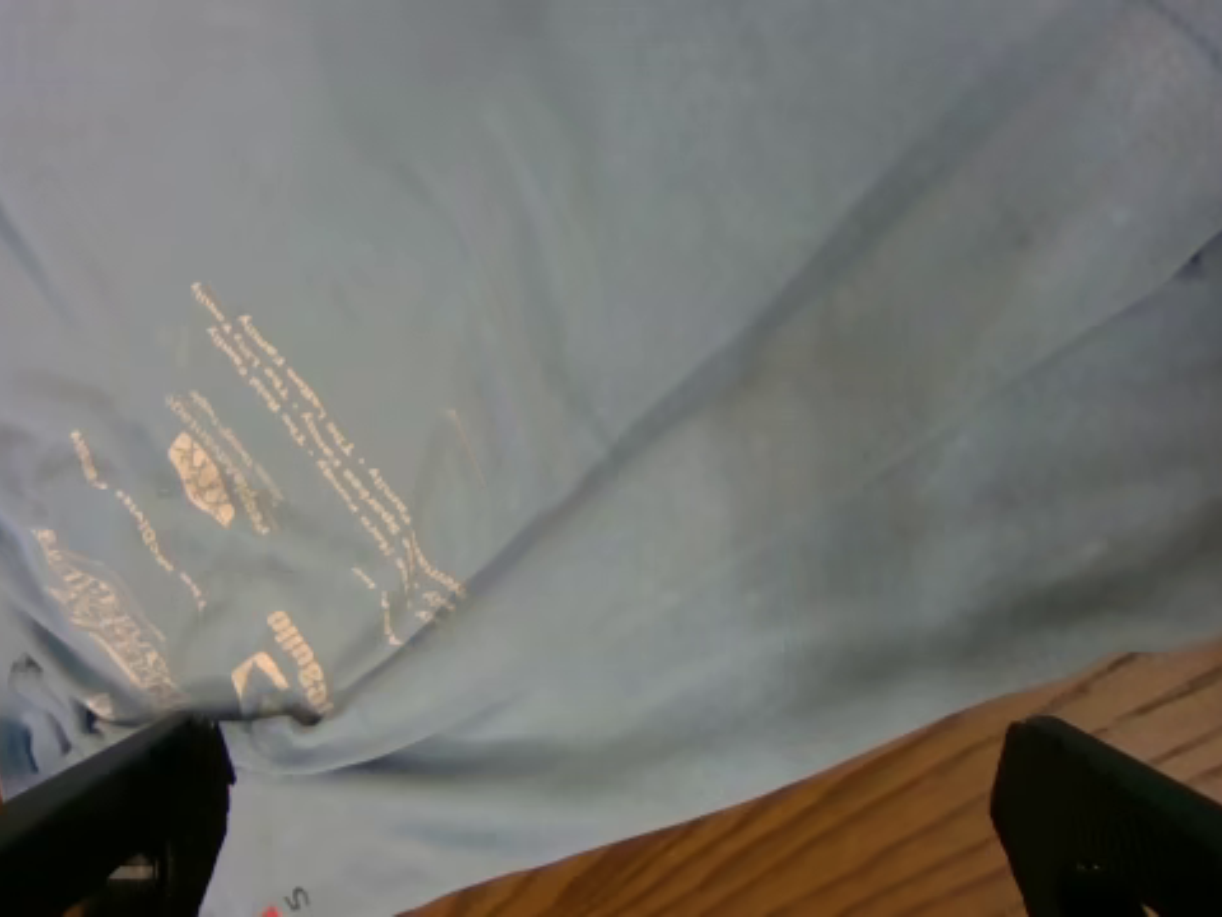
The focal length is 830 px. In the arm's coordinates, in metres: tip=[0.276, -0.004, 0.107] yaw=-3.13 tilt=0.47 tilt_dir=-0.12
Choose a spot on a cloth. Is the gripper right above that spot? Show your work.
Cloth: at (571, 396)
Going straight down, the gripper lands at: (837, 447)
Offset right in the picture ≈ -0.071 m
Offset up in the picture ≈ 0.002 m
Picture right, in the arm's axes = (cos(yaw), sin(yaw)) = (cos(-3.13), sin(-3.13)) = (-1.000, -0.012)
Picture up, in the arm's axes = (-sin(yaw), cos(yaw)) = (0.012, -1.000)
Move = offset right × picture right + offset up × picture up = -0.071 × (-1.000, -0.012) + 0.002 × (0.012, -1.000) = (0.071, -0.001) m
New position = tip + move = (0.276, -0.004) + (0.071, -0.001) = (0.347, -0.005) m
Length of the move = √(0.071² + (-0.001)²) = 0.071 m
Lined up (within 0.02 m)? 0.071 ≥ 0.02, so no
